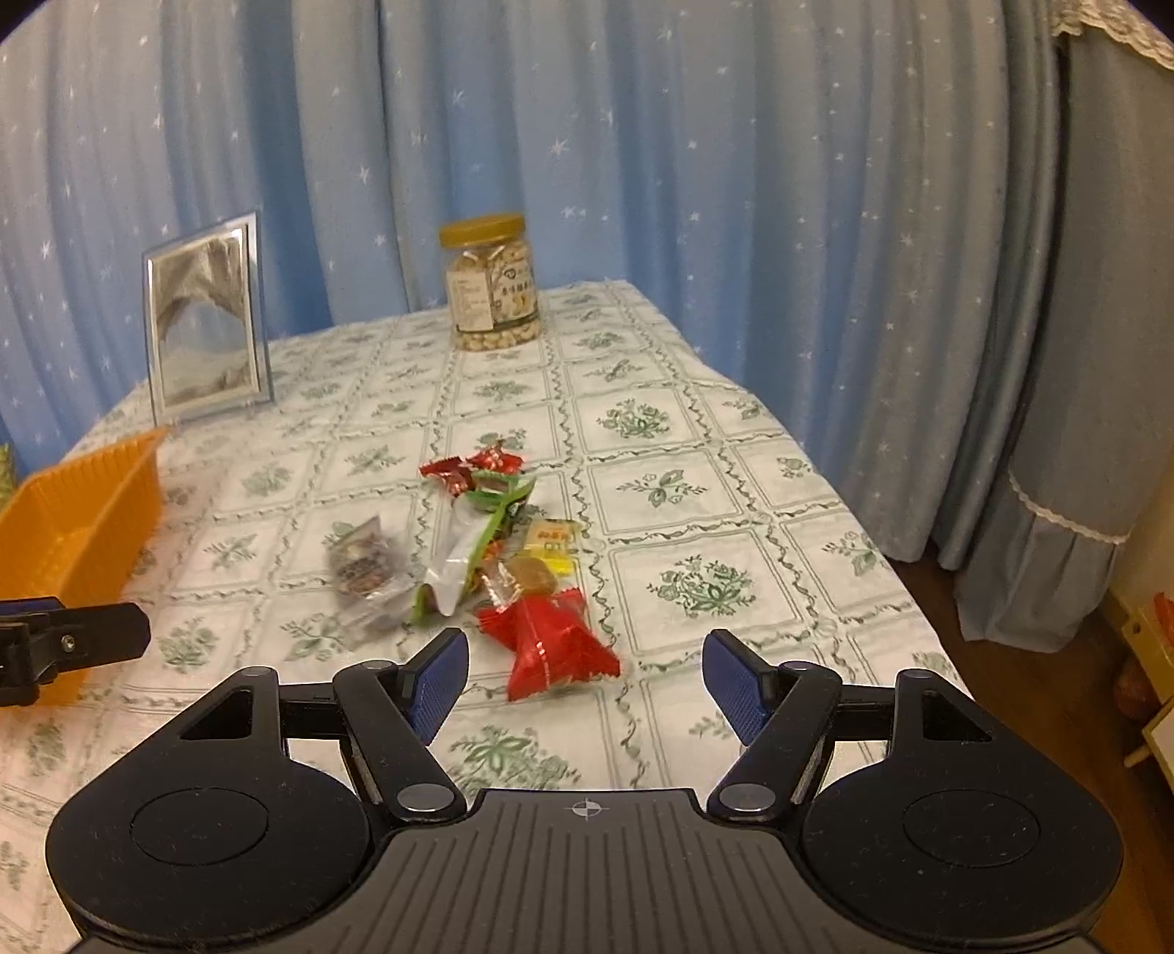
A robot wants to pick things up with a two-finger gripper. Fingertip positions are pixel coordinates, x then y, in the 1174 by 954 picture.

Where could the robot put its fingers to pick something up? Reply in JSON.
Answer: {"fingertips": [[430, 642], [572, 572]]}

